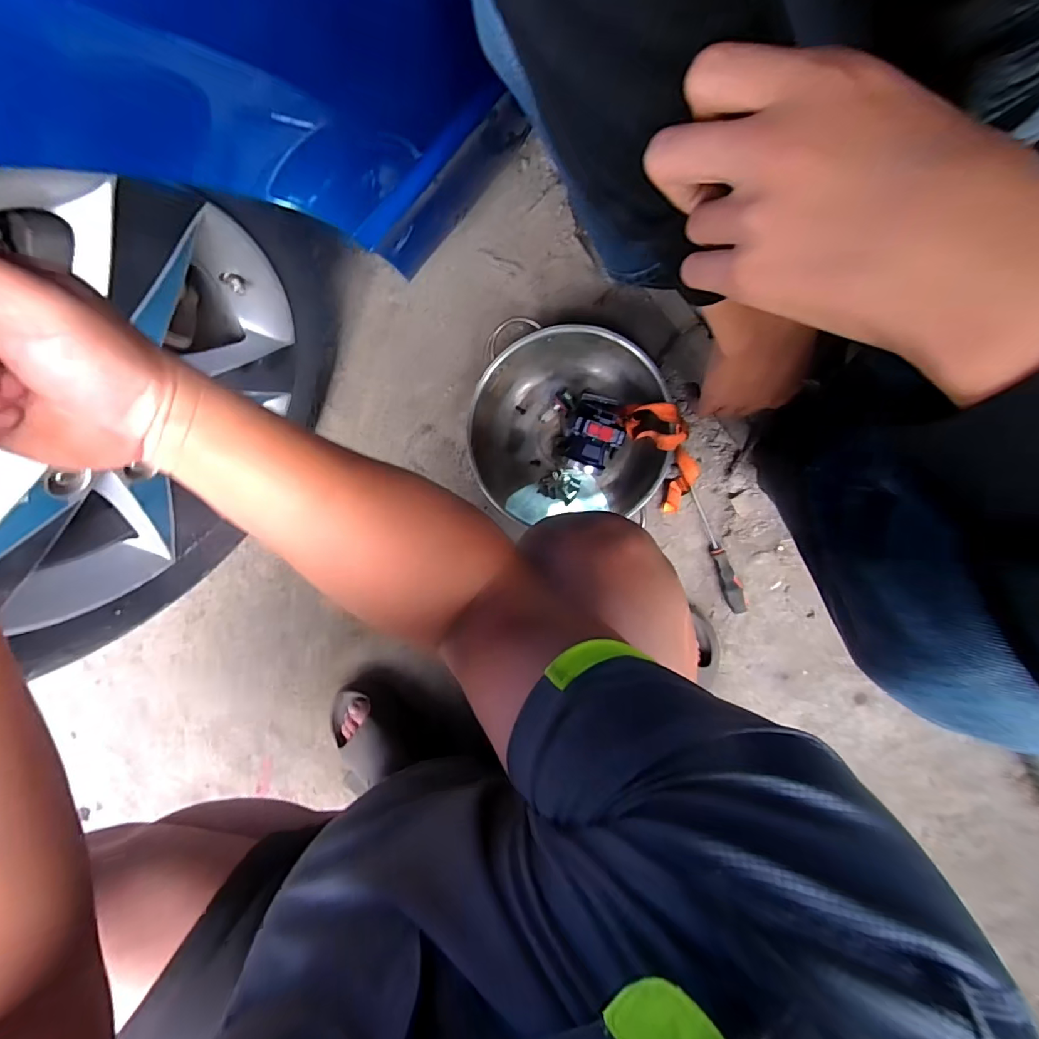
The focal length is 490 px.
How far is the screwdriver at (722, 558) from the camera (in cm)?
66.9
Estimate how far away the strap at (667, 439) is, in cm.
63.7
